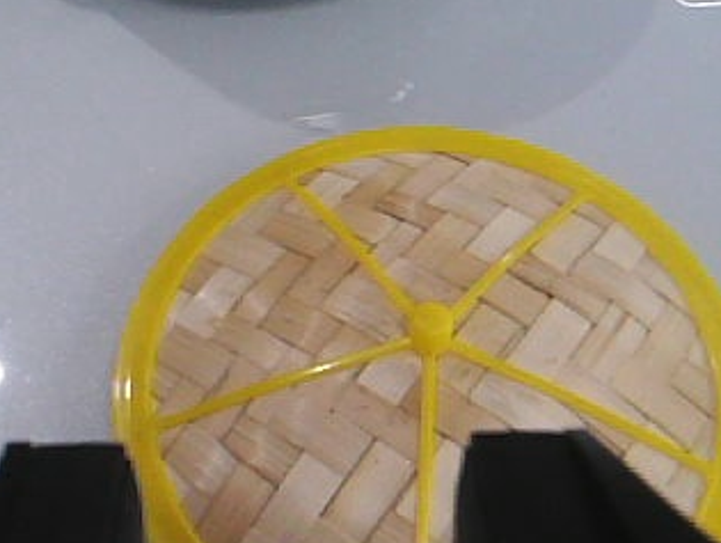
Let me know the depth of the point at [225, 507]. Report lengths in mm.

366 millimetres.

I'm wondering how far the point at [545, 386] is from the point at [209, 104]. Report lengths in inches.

8.0 inches.

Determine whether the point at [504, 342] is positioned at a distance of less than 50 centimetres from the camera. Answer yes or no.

Yes.

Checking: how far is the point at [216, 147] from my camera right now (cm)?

47.9 centimetres.

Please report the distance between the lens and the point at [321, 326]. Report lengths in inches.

15.4 inches.

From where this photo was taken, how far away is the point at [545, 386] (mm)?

379 millimetres.

